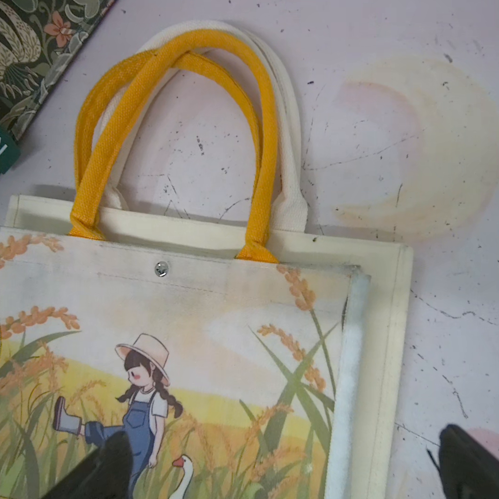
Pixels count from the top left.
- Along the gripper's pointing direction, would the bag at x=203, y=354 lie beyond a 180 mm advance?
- no
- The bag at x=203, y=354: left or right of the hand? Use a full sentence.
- To center on the bag at x=203, y=354, the arm must translate left.
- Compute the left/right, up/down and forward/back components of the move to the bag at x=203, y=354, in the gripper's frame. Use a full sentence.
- Shift 62 mm to the left, 76 mm down and 126 mm forward.
